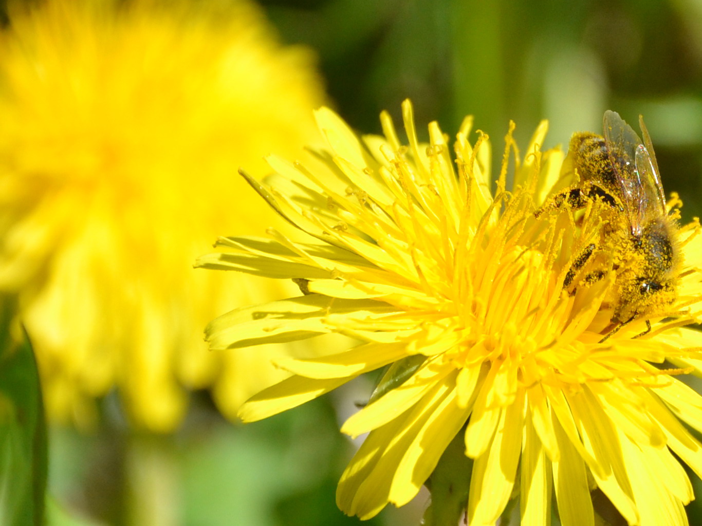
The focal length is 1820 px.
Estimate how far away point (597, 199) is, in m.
0.122
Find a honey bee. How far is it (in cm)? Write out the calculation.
Location: (623, 218)
Edges: (604, 113), (642, 315)
Apparent span = sqrt((642 - 604)^2 + (315 - 113)^2) = 206 px
True span ≈ 1.4 cm
Distance = focal length * true span / apparent span = 1820 * 1.4 / 206 = 12.4 cm
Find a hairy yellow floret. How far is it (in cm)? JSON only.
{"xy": [491, 336], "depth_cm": 11.4}
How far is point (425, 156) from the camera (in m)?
0.121
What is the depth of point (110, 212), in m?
0.147
